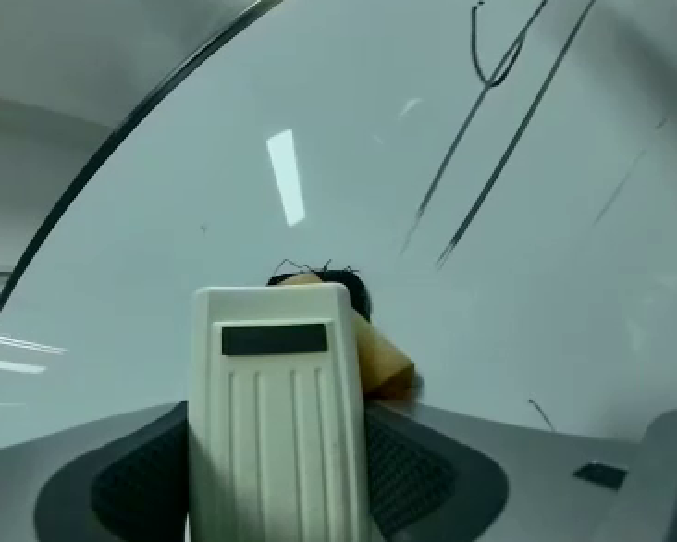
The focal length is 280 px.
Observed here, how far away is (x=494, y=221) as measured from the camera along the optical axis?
12.0 cm

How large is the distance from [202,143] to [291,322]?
0.487 feet

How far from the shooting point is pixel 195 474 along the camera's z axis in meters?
0.059

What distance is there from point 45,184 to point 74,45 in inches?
31.31

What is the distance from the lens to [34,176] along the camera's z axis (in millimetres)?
931

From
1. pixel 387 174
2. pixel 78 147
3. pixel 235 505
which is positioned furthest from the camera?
pixel 78 147

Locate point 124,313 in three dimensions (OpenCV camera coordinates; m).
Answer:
(-0.138, 0.029, 0.147)

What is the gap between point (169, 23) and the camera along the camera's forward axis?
1.002 meters

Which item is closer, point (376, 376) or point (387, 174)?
point (376, 376)

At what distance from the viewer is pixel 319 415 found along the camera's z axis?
7.2 cm

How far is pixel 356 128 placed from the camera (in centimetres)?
14.0

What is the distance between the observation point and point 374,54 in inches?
5.84

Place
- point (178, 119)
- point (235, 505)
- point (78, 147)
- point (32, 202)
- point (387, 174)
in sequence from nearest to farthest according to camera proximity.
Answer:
1. point (235, 505)
2. point (387, 174)
3. point (178, 119)
4. point (32, 202)
5. point (78, 147)

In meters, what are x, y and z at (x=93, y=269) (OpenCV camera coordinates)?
(-0.183, -0.002, 0.160)

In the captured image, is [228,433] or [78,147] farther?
[78,147]

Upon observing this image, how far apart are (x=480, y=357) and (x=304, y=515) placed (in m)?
0.087

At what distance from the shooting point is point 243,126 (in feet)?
0.512

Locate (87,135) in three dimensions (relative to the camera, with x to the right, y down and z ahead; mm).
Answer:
(-1496, -874, 1183)

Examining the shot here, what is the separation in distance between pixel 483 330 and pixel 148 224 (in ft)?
0.647

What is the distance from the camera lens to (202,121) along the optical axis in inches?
6.50

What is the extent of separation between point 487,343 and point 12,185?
1.932 metres

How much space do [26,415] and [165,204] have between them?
0.280 m

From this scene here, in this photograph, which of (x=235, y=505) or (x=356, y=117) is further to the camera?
(x=356, y=117)
